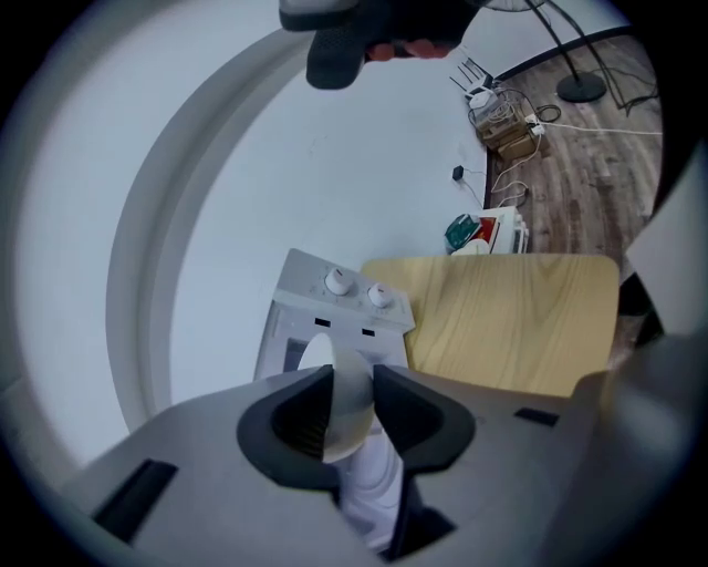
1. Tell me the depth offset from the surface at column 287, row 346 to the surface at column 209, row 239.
by 23.4 centimetres
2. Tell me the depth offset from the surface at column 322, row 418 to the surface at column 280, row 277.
by 13.4 centimetres
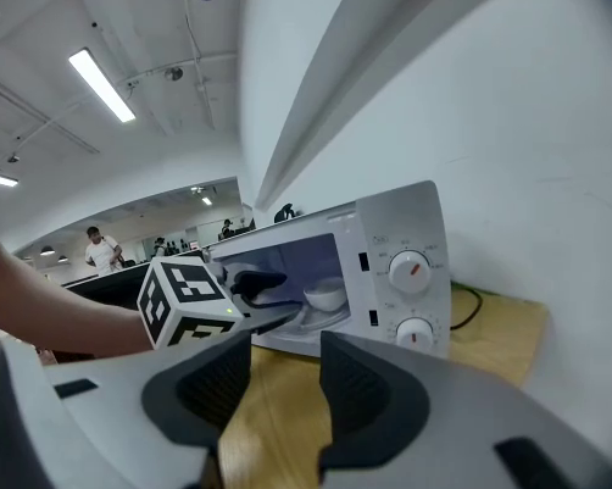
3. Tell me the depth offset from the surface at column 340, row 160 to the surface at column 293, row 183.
by 66.1 centimetres
